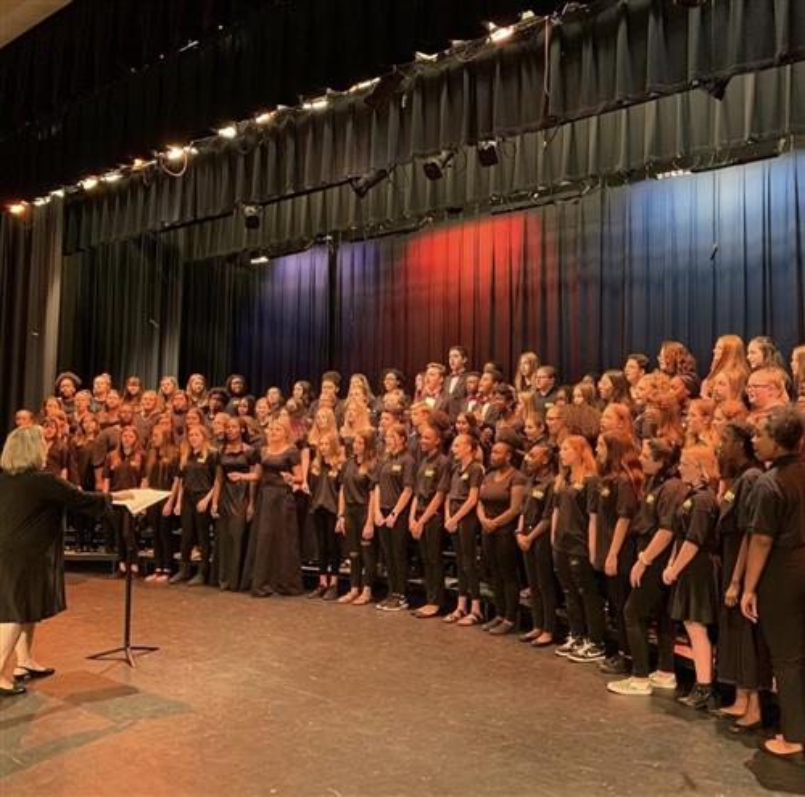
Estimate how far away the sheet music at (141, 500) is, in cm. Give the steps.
Edge pixels: (111, 503), (170, 495)
Actual span ~ 33.2 cm
Span in pixels = sqrt((170 - 111)**2 + (503 - 495)**2) = 60 px
Focal length ~ 910 px
Distance = focal length * actual span / span in pixels = 910 * 33.2 / 60 = 503.5 cm
